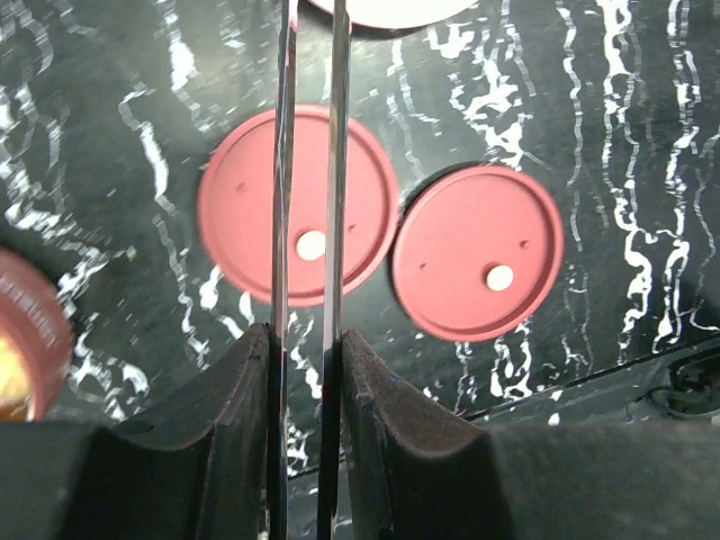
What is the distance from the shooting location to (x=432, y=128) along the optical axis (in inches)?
14.63

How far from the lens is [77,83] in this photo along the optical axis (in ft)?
0.97

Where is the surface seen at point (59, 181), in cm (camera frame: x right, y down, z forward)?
(-20.3, -6.0, 30.8)

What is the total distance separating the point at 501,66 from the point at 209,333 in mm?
298

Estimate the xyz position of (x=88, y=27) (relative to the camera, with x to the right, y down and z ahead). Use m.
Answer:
(-0.171, -0.153, 0.289)

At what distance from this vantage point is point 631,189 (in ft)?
1.44

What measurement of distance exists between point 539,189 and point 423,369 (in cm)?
17.7

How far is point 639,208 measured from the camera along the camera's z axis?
1.460ft

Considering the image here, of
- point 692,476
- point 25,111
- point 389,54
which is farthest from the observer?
point 389,54

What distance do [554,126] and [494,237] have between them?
9.8cm

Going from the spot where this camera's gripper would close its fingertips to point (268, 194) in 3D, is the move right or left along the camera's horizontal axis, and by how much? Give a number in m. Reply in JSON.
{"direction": "left", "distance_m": 0.049}

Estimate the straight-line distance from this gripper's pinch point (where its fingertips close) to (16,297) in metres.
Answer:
0.22

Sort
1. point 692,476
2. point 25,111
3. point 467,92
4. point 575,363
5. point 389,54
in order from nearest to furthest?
point 692,476
point 25,111
point 389,54
point 467,92
point 575,363

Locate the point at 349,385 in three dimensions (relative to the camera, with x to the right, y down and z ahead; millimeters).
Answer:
(-3, 25, 106)

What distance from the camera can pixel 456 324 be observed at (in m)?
0.42

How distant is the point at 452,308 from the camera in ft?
1.38

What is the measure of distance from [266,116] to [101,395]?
247mm

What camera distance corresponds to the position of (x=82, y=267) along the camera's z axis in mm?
328

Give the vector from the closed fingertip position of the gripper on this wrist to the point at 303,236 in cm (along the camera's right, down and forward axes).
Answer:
(-2.5, -4.3, 20.8)

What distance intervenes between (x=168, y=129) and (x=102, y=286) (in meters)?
0.12

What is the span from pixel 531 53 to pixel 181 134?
264 millimetres

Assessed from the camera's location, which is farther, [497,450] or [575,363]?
[575,363]

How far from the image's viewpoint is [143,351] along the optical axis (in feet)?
1.18

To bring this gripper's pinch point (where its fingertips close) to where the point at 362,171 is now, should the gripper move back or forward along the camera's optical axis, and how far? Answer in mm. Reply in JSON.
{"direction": "forward", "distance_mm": 213}

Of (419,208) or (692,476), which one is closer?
(692,476)

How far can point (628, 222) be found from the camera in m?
0.45

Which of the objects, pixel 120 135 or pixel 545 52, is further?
pixel 545 52
